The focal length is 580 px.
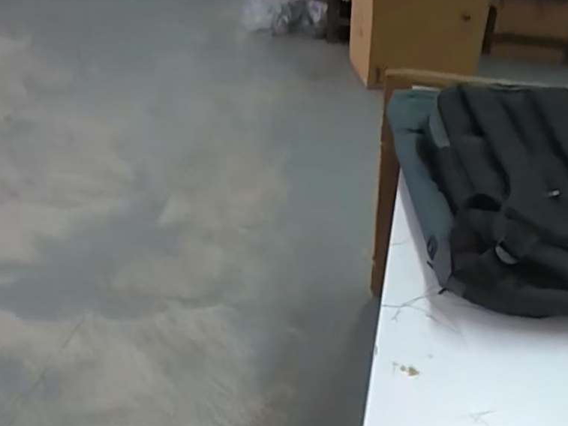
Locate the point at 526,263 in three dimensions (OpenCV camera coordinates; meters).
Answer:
(0.251, 0.052, 0.575)

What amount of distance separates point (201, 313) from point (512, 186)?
4.504ft

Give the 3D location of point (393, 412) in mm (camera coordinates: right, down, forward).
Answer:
(102, 186, 523)

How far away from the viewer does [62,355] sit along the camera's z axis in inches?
67.46

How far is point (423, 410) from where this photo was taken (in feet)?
1.720

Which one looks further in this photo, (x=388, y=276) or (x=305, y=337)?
(x=305, y=337)

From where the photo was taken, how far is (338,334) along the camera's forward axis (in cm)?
175.7

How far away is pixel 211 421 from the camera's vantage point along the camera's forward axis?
148.2cm

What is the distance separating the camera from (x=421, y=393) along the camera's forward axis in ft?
1.780

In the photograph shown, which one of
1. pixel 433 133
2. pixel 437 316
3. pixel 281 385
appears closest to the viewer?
pixel 437 316

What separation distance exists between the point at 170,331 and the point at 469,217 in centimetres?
135.9

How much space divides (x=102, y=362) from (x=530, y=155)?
1352 millimetres

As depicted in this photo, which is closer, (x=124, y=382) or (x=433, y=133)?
(x=433, y=133)

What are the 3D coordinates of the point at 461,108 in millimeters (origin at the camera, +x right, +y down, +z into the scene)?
(272, -160, 871)

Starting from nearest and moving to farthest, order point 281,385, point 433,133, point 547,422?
point 547,422 < point 433,133 < point 281,385

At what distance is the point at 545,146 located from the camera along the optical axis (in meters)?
0.787

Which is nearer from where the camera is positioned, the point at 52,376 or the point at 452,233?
the point at 452,233

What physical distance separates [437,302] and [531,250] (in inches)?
4.65

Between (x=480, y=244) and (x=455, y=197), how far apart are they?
0.257 feet

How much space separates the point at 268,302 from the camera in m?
1.886

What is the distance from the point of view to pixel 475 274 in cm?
58.1

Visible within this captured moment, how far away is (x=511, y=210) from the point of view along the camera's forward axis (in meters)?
0.624

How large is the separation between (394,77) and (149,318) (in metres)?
1.210
